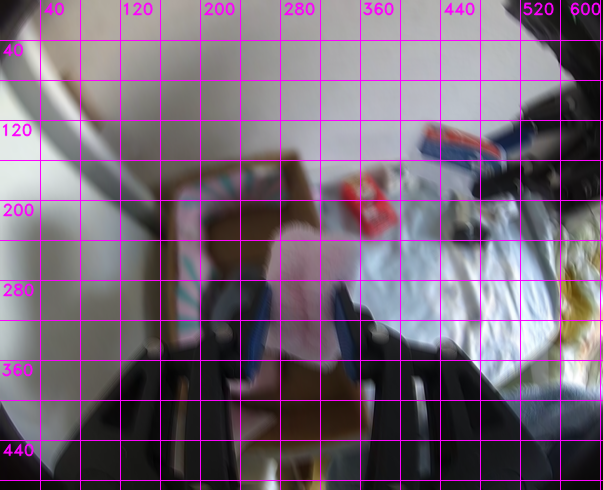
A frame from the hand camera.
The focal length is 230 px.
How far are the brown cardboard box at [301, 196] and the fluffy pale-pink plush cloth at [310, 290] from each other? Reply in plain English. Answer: Estimated: 0.199 m.
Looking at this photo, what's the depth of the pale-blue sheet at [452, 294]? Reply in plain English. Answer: Looks like 0.319 m.
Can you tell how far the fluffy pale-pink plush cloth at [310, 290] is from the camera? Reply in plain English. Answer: Around 0.113 m.
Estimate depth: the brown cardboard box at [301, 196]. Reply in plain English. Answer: Approximately 0.294 m.
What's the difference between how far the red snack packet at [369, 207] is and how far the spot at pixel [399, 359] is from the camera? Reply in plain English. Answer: Estimated 0.277 m.
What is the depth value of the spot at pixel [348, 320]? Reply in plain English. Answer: It's roughly 0.089 m from the lens.
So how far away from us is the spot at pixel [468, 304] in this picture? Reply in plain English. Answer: It's 0.308 m away.
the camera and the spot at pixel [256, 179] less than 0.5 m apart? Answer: yep
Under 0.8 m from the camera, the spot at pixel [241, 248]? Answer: yep
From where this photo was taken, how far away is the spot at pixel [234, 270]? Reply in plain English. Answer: Roughly 0.347 m from the viewpoint.
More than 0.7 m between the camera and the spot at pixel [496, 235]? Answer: nope
